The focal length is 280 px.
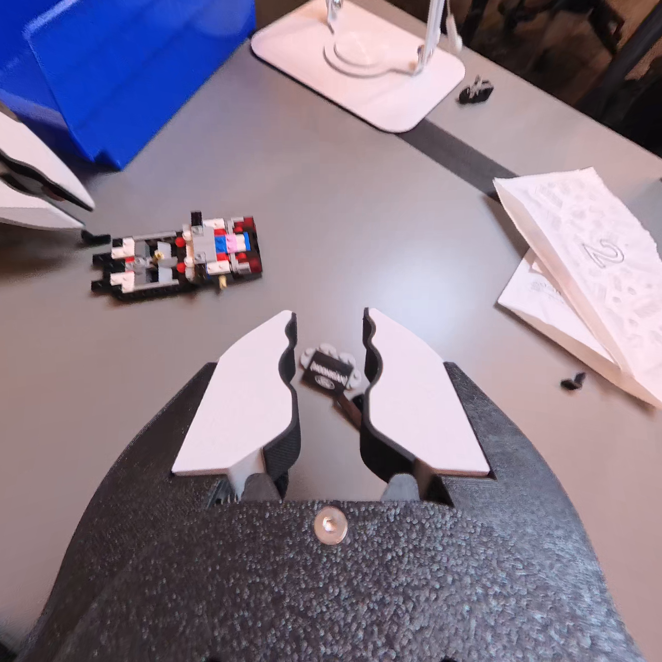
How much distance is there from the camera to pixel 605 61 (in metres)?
1.57

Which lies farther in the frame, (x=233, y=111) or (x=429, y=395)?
(x=233, y=111)

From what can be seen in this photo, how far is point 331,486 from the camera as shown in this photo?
18.5 centimetres

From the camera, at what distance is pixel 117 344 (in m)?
0.21

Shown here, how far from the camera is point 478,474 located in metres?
0.06

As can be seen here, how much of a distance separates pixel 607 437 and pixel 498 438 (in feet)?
0.72

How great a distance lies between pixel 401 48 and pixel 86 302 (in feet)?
1.46

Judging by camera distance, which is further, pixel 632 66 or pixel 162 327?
pixel 632 66

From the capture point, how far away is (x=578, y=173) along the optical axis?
291 millimetres

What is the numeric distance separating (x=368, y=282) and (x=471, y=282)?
91 mm

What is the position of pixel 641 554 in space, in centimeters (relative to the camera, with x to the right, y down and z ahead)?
(20.4, 14.7, 18.3)

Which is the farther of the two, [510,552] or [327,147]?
[327,147]

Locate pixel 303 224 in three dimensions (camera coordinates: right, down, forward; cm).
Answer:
(-2.5, -9.6, 25.2)

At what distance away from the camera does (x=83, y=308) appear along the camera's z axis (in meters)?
0.21

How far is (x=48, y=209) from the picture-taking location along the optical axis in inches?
7.23

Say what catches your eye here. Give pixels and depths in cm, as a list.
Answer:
- grey plate (329, 369): 20.3 cm

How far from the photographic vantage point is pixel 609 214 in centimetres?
27.2
